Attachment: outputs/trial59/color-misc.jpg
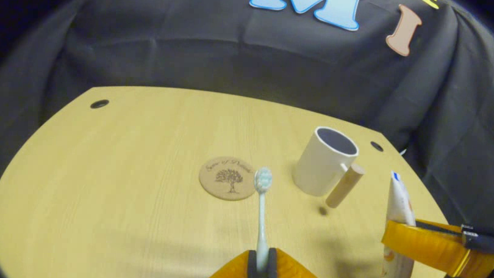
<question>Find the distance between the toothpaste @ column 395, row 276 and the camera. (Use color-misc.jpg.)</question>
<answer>9.1 centimetres</answer>
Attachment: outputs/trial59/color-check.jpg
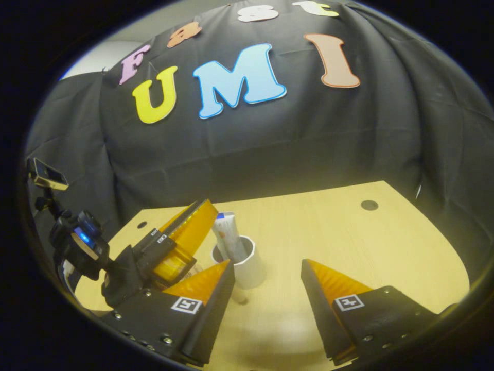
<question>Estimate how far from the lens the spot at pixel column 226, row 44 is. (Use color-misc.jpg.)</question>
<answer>63.4 centimetres</answer>
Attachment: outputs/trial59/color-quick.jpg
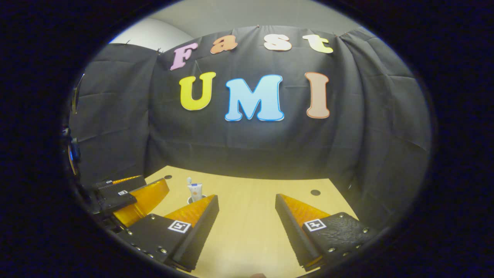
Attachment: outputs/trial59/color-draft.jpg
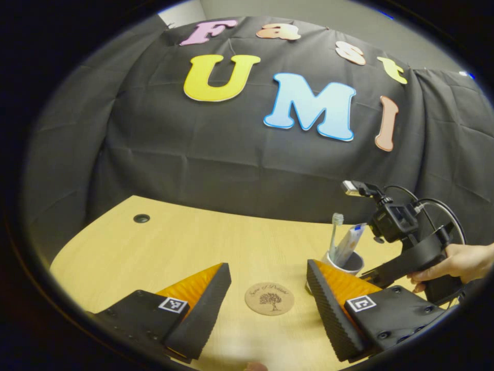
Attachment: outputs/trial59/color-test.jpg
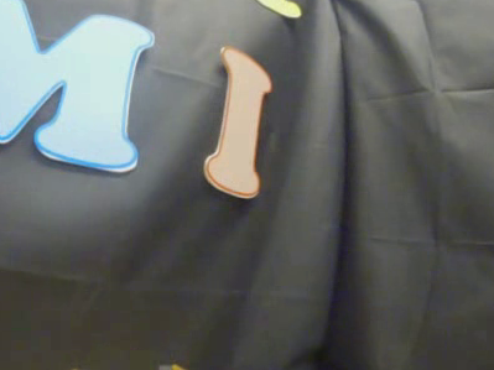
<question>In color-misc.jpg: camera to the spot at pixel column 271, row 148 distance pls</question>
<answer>41.0 centimetres</answer>
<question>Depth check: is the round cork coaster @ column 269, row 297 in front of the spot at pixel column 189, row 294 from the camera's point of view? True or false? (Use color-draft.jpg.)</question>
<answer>false</answer>
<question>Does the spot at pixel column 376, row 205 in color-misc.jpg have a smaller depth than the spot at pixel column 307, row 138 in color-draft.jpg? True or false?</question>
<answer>true</answer>
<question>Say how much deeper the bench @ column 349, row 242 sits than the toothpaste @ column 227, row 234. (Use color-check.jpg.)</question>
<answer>5.3 centimetres</answer>
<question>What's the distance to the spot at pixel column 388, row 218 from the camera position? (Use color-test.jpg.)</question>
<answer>97.3 centimetres</answer>
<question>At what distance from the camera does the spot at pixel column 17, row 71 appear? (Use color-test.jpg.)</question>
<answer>57.9 centimetres</answer>
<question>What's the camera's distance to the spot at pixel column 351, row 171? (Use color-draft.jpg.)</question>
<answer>69.8 centimetres</answer>
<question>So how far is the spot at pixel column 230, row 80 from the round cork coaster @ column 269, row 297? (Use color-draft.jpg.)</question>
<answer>91.3 centimetres</answer>
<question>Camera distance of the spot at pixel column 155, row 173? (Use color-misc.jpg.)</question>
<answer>26.8 centimetres</answer>
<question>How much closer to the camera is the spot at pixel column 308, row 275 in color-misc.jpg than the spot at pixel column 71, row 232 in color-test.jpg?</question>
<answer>52.3 centimetres</answer>
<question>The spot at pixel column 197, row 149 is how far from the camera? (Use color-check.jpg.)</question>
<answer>64.1 centimetres</answer>
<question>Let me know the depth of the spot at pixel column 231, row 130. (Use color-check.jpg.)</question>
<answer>57.0 centimetres</answer>
